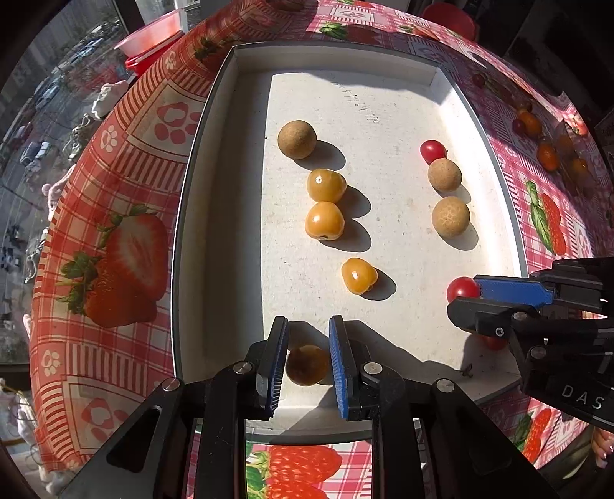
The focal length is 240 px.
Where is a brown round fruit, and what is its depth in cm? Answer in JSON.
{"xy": [297, 139], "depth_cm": 12.9}
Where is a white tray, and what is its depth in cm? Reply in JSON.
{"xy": [246, 262], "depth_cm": 13.4}
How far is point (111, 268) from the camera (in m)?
0.118
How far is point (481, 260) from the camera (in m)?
0.141
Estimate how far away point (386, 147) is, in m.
0.155
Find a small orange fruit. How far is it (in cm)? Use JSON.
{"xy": [359, 274], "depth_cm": 12.0}
